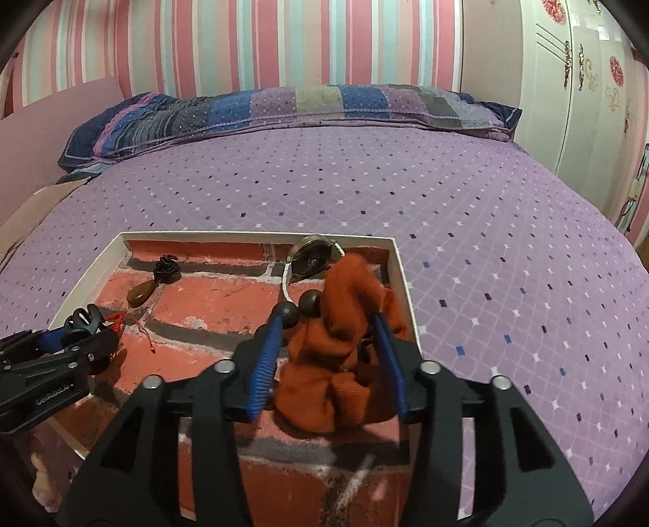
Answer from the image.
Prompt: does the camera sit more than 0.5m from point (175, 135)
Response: yep

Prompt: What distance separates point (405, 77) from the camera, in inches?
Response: 45.9in

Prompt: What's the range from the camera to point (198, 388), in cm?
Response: 6.1cm

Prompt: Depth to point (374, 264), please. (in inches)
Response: 9.8in

